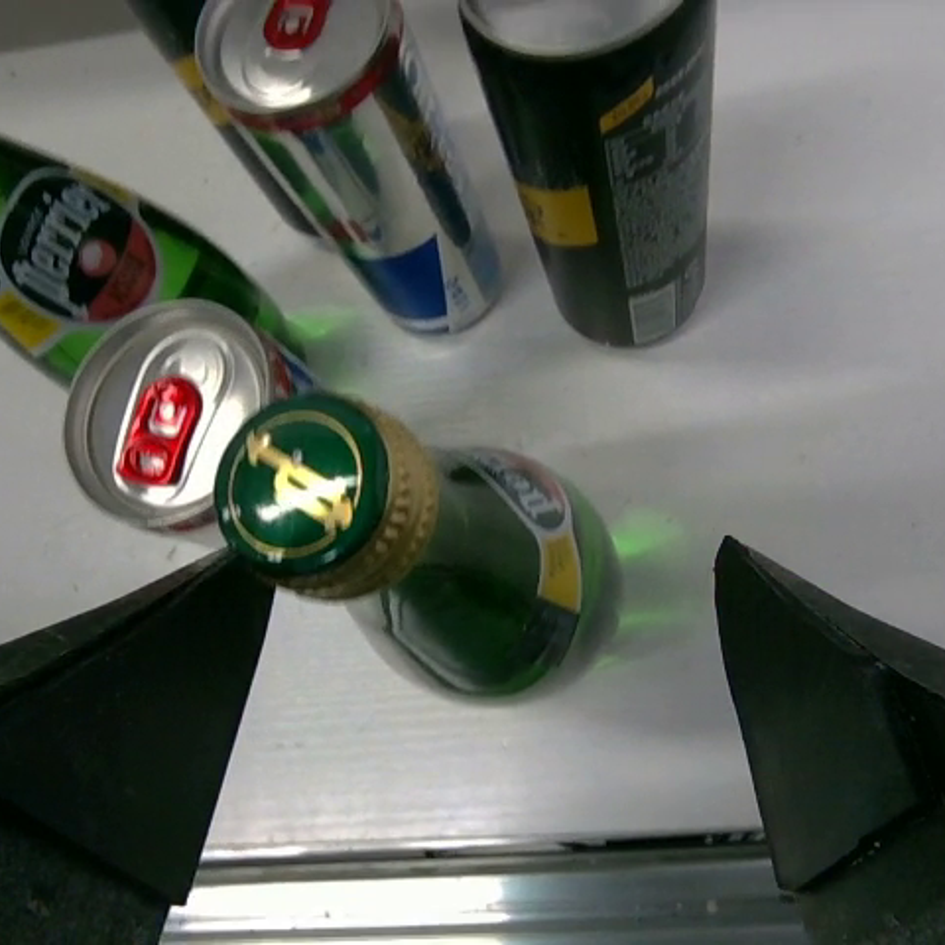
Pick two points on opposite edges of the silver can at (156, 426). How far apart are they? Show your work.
Physical span: about 5.1 cm
Edge pixels: (105, 511), (227, 311)
Apparent span = sqrt((227 - 105)^2 + (511 - 311)^2) = 234 px
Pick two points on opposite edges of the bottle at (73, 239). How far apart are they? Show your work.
Physical span: about 5.3 cm
Edge pixels: (18, 350), (103, 179)
Apparent span = sqrt((103 - 18)^2 + (350 - 179)^2) = 191 px
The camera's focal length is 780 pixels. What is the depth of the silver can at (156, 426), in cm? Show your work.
Depth = focal length * physical span / apparent span = 780 * 5.1 / 234 = 17.0 cm
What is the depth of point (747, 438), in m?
0.276
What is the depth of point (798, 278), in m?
0.287
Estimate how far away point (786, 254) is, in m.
0.290
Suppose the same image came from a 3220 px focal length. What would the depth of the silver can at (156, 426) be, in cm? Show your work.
Depth = focal length * physical span / apparent span = 3220 * 5.1 / 234 = 70.2 cm
